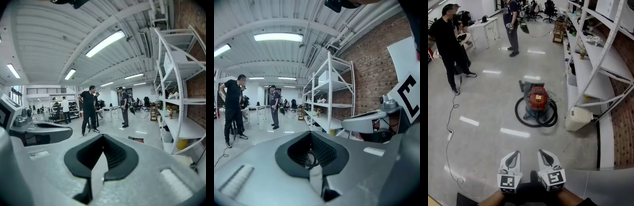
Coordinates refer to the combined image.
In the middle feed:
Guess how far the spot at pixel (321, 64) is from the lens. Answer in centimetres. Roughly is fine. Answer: 224 cm.
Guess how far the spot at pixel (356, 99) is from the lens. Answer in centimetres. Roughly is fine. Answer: 118 cm.
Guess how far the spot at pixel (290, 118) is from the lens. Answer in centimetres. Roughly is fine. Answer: 318 cm.
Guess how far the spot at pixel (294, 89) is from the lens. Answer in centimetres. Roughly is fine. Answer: 513 cm.
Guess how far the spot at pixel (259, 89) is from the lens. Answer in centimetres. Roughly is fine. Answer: 395 cm.
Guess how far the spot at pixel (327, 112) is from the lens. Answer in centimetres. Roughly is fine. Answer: 206 cm.
